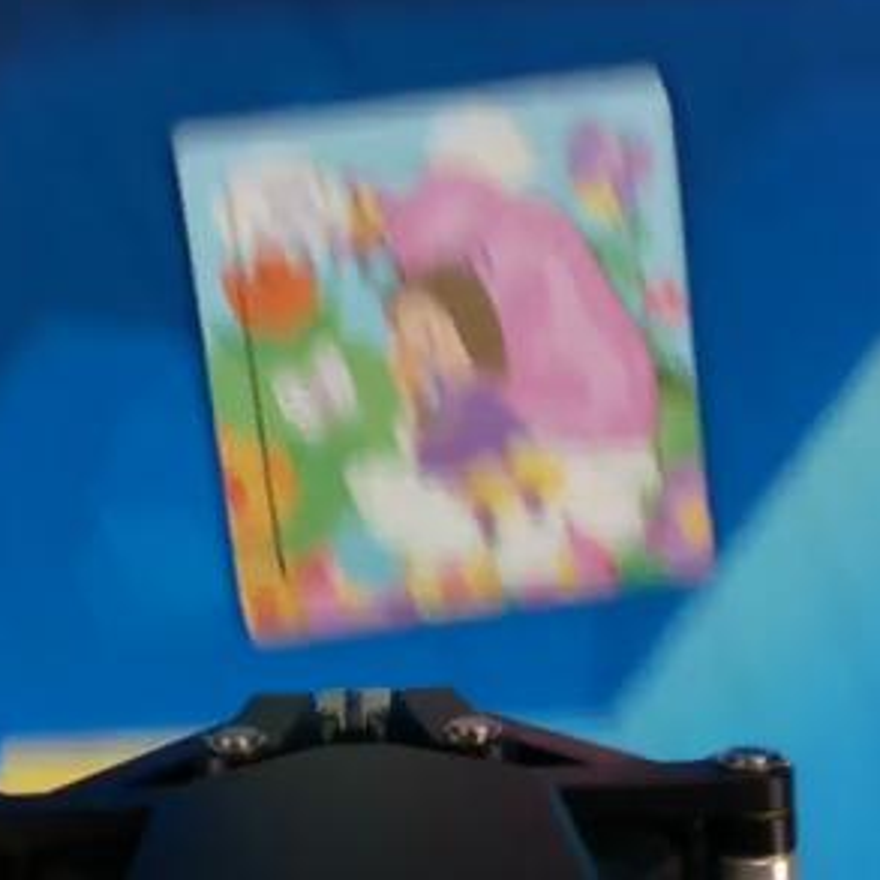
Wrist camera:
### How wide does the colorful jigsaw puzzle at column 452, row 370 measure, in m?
0.134 m.

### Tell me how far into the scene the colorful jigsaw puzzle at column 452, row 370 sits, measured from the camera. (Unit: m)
0.376 m.

